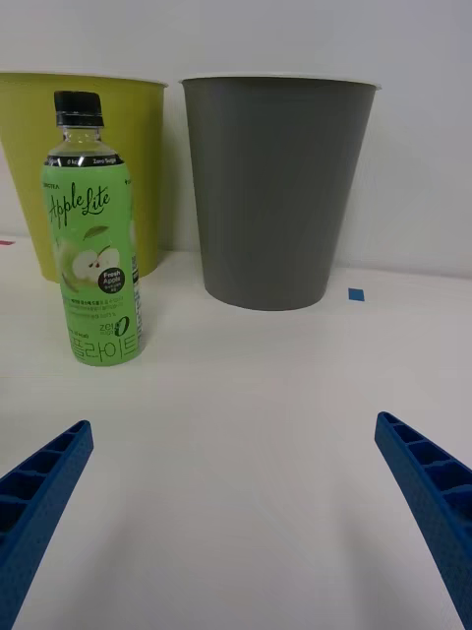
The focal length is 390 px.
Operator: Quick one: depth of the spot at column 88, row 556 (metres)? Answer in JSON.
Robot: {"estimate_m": 0.190}
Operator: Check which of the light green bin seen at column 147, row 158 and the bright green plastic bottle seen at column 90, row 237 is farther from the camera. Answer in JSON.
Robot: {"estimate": "light green bin"}
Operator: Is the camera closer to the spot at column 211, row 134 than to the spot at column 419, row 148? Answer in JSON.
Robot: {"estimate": true}
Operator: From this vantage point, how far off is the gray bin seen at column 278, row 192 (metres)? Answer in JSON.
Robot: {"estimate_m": 0.372}
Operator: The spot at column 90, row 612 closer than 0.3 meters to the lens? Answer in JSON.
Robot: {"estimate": true}
